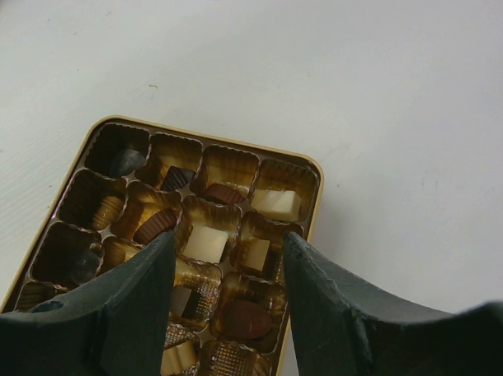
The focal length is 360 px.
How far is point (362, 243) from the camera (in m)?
0.280
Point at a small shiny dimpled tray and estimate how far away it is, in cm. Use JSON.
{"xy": [159, 178], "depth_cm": 28.4}
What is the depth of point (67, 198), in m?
0.256
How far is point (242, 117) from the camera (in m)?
0.333
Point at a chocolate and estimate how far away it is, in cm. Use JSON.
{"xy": [162, 222], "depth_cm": 26.2}
